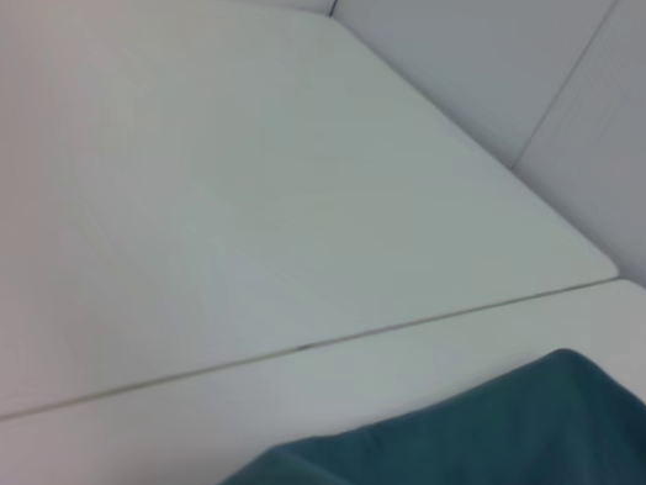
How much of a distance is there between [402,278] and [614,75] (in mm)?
391

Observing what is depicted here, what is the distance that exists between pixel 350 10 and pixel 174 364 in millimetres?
789

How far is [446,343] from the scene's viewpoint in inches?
23.37

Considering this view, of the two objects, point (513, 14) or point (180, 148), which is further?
point (513, 14)

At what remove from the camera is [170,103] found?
723mm

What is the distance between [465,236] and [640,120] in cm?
25.1

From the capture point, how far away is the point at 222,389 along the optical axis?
46.0 centimetres

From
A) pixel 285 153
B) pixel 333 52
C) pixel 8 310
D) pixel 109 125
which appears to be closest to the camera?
pixel 8 310

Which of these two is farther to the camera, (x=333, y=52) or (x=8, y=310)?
(x=333, y=52)

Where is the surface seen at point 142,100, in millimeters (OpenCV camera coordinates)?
(-170, -134, 705)

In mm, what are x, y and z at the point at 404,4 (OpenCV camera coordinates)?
(113, -329, 1044)

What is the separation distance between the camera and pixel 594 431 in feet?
1.864

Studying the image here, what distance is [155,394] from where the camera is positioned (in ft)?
1.433

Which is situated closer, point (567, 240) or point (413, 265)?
point (413, 265)

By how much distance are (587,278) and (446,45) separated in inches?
15.16

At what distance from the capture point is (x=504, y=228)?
0.803 metres

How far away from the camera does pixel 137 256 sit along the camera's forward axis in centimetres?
52.6

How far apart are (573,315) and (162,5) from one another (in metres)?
0.588

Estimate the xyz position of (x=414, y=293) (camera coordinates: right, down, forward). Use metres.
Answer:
(0.077, 0.043, 0.633)

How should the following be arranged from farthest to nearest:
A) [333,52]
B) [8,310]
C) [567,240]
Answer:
[333,52]
[567,240]
[8,310]

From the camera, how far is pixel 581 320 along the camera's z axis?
2.335 ft

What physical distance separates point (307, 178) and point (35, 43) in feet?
0.938

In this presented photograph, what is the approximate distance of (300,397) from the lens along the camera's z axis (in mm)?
481
